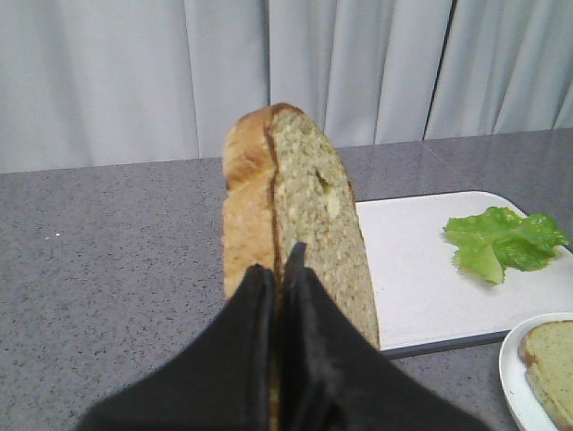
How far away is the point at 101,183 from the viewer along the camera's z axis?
64.5 centimetres

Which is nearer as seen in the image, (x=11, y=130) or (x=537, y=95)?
(x=11, y=130)

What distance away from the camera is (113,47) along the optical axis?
1.988 feet

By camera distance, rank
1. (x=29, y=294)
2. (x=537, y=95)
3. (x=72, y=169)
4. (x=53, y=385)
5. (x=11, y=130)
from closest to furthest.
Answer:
1. (x=53, y=385)
2. (x=29, y=294)
3. (x=11, y=130)
4. (x=72, y=169)
5. (x=537, y=95)

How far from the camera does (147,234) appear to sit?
1.793 ft

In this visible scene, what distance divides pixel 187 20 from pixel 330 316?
23.58 inches

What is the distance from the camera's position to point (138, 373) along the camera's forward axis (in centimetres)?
38.5

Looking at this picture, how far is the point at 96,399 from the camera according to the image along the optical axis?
364 mm

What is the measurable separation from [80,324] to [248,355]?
408mm

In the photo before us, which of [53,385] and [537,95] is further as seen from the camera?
[537,95]

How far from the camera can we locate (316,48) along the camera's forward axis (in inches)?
26.31

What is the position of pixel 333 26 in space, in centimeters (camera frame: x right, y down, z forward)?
(7.0, -27.9, 66.1)

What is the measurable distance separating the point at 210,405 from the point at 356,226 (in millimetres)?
142

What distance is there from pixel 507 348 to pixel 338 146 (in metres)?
0.451

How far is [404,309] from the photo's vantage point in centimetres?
44.4

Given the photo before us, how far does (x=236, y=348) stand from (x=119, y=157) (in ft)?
2.217

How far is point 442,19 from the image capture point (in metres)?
0.683

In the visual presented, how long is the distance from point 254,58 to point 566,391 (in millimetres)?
535

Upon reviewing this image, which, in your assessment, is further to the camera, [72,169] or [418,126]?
[418,126]

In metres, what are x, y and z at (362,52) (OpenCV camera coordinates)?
(0.117, -0.251, 0.693)

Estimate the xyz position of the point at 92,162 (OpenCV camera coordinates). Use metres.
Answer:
(-0.295, -0.080, 0.689)

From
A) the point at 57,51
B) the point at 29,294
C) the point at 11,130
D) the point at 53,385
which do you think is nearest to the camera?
the point at 53,385

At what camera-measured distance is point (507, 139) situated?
2.658ft
